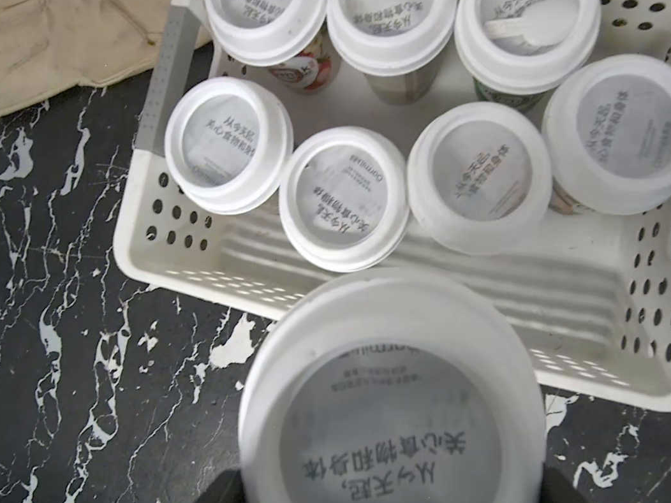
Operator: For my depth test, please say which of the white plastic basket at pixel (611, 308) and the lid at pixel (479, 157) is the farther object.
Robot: The white plastic basket
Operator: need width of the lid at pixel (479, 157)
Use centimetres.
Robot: ~6.9 cm
